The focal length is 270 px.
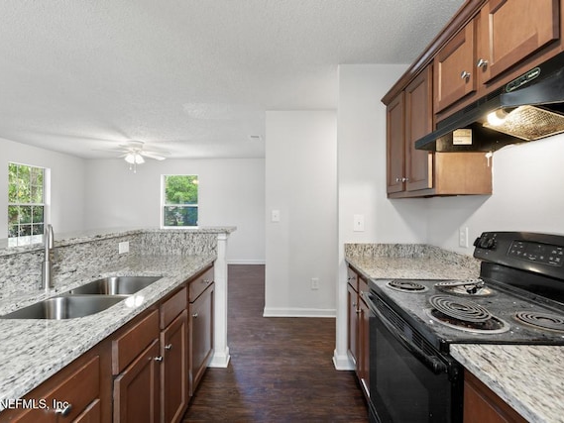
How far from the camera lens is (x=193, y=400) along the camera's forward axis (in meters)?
1.78

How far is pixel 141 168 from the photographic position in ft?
22.2

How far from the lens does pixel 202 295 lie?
1870mm

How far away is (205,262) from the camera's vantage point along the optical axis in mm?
1915

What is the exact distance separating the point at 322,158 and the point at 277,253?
122 cm

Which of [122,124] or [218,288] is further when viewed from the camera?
[122,124]

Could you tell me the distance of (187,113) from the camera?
11.3 feet

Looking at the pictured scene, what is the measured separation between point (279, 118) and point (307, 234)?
1406mm

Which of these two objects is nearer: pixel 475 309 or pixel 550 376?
pixel 550 376

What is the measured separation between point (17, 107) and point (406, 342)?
4540 mm

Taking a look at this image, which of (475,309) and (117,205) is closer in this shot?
(475,309)

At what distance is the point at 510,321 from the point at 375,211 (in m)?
1.35

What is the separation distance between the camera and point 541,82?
859 mm

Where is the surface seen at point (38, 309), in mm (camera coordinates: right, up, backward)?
(-1029, -413, -1128)

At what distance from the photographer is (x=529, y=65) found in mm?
979

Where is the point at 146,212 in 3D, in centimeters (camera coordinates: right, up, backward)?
(-340, -2, -676)

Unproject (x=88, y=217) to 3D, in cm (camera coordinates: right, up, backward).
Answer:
(-487, -15, -676)

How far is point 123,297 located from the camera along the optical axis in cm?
123

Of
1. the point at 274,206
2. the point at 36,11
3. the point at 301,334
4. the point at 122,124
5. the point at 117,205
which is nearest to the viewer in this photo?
the point at 36,11

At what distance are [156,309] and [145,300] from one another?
15 cm

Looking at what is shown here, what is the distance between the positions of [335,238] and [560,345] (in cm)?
246

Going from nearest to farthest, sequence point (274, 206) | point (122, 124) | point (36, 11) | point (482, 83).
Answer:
point (482, 83)
point (36, 11)
point (274, 206)
point (122, 124)

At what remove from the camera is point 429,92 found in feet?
5.28
